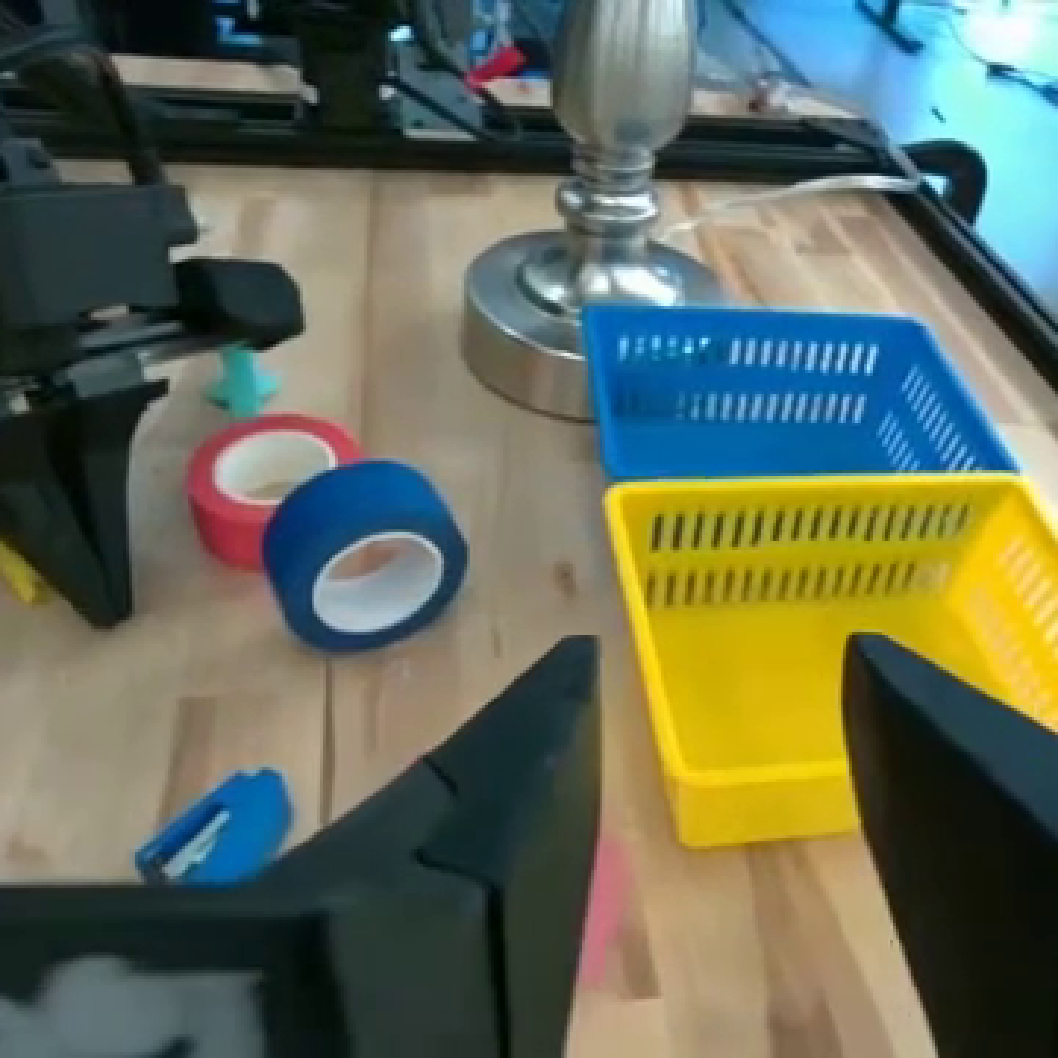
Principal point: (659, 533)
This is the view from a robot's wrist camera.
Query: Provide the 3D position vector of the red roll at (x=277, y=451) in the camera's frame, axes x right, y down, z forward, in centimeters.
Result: (-14.1, -2.9, 36.0)
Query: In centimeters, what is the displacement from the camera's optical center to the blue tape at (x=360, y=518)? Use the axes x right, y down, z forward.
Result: (-8.8, -0.3, 28.7)
